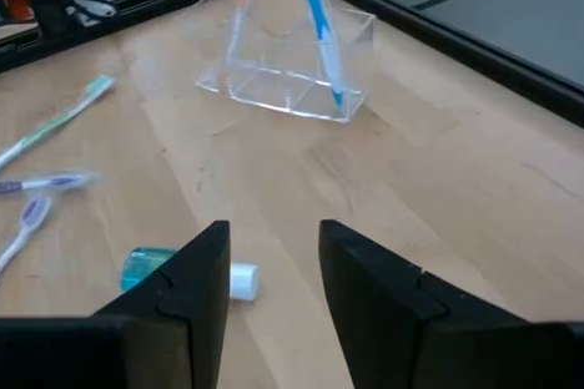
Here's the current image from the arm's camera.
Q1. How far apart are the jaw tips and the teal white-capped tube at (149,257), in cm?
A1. ~18.4 cm

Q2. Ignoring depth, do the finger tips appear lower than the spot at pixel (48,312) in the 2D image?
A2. no

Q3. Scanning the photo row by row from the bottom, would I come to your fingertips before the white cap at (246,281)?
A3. no

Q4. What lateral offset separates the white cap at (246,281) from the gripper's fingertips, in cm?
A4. 0.4 cm left

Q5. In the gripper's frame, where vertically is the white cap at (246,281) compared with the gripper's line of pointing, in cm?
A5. 9.9 cm down

